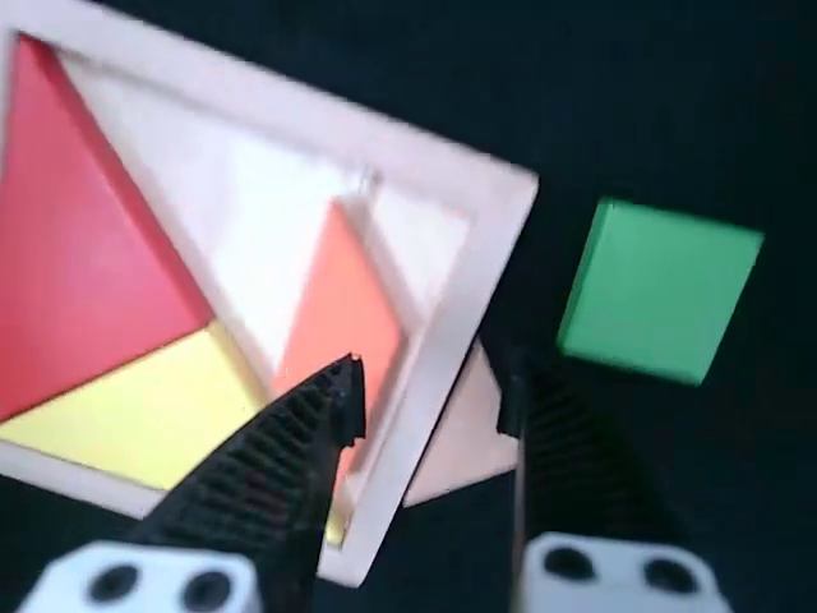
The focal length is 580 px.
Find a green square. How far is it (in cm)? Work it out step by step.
Location: (658, 287)
Endpoints: (638, 371), (679, 214)
Span in pixels = √((679 − 638)² + (371 − 214)²) = 162 px
Physical span ≈ 3.8 cm
Depth = focal length × physical span ÷ span in pixels = 580 × 3.8 ÷ 162 = 13.6 cm
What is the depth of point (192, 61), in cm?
12.6
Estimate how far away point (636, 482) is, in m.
0.091
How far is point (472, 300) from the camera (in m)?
0.140
